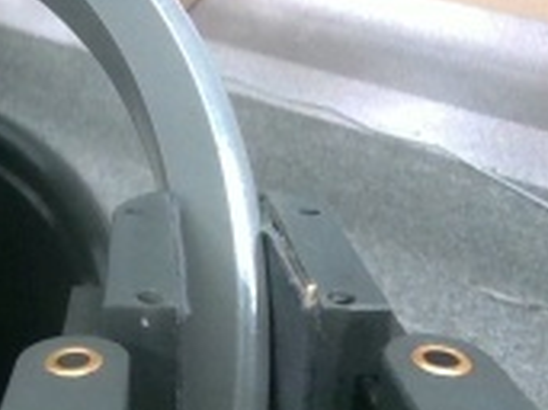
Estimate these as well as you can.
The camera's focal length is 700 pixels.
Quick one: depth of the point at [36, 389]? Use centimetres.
6.2

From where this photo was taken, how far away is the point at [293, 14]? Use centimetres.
205.5

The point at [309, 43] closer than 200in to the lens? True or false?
true

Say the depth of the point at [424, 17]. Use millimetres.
2114

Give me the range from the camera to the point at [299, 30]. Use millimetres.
1990

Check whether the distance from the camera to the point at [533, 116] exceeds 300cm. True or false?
false

